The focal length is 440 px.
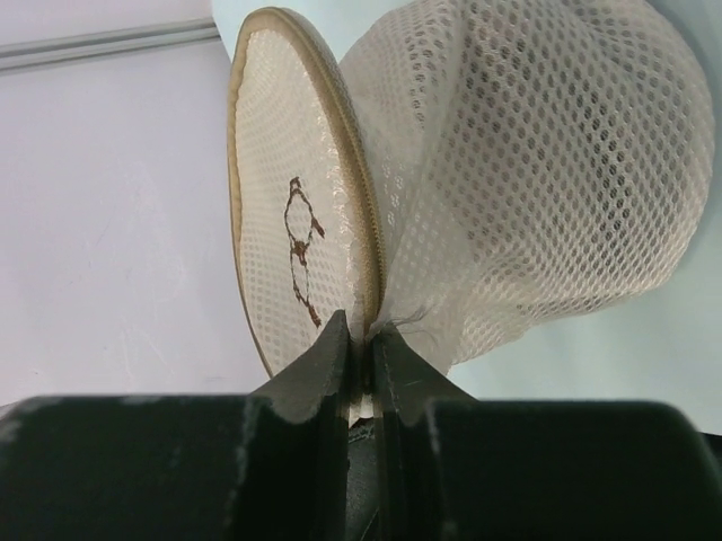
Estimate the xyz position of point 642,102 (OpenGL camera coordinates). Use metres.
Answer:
(0.096, 0.056, -0.145)

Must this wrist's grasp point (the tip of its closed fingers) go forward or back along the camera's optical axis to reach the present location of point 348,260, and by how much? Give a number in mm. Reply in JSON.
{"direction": "back", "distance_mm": 32}

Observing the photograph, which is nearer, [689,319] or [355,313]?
[355,313]

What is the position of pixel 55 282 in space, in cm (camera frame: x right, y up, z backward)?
(-46.8, -2.4, -68.3)

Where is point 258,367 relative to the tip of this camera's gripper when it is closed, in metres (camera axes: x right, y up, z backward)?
(-0.166, -0.154, -0.598)

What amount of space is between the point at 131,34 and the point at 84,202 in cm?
30.8

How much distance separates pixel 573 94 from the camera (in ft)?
0.463

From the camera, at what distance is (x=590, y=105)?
142 mm

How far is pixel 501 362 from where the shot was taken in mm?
349

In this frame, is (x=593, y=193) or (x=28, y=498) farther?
(x=593, y=193)

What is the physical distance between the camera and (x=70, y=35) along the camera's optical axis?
2.370 feet

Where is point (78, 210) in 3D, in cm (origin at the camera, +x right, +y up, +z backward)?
(-45.2, 9.3, -71.3)

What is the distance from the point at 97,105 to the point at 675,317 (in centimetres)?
86.7

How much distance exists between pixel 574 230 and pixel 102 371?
724 mm

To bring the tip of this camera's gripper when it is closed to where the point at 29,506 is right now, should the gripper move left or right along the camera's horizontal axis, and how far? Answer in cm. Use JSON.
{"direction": "left", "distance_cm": 2.1}

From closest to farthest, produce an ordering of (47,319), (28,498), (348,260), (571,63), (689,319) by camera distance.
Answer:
(28,498), (348,260), (571,63), (689,319), (47,319)

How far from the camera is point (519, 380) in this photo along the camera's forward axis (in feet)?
1.103

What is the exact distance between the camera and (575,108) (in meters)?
0.142

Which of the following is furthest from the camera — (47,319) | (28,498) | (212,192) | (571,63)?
(212,192)

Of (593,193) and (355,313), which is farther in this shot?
(593,193)

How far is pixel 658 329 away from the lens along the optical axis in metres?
0.216

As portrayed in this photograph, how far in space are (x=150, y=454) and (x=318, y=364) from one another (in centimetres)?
6.7

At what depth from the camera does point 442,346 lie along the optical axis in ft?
0.525

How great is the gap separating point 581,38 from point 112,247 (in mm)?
747

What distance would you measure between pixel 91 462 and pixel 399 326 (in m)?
0.110

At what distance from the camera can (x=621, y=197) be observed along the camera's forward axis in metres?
0.151

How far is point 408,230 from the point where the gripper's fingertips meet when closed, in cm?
3.6
